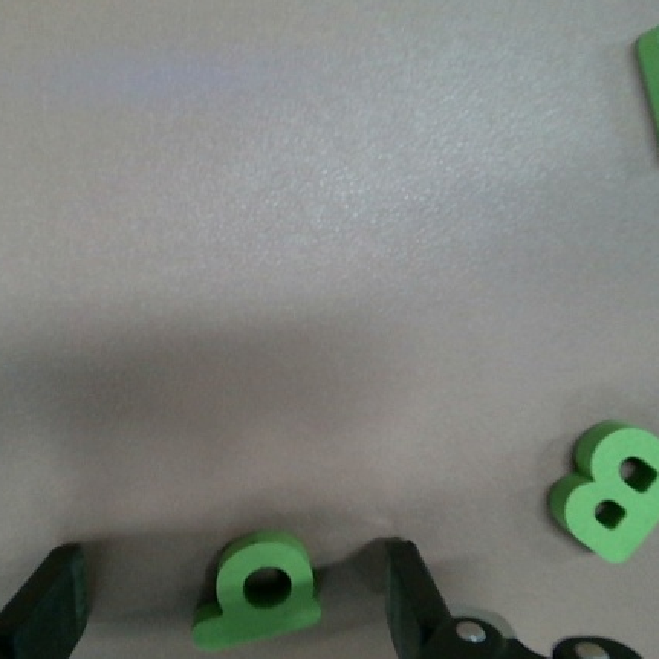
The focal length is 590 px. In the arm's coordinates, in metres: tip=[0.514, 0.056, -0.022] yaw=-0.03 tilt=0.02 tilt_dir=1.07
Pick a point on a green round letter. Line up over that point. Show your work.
Green round letter: pixel (259, 587)
Where the gripper would land: (236, 560)
Offset right in the image ≈ 0.006 m
Offset up in the image ≈ -0.001 m
Image right, in the arm's axes = (cos(yaw), sin(yaw)) = (cos(-0.03), sin(-0.03)) = (1.000, -0.030)
Image up, in the arm's axes = (-sin(yaw), cos(yaw)) = (0.030, 1.000)
Move = offset right × image right + offset up × image up = 0.006 × (1.000, -0.030) + (-0.001) × (0.030, 1.000) = (0.006, -0.001) m
New position = tip + move = (0.514, 0.056) + (0.006, -0.001) = (0.520, 0.055) m
Length of the move = √(0.006² + (-0.001)²) = 0.006 m
Already lined up (within 0.02 m)? 0.006 < 0.02, so yes
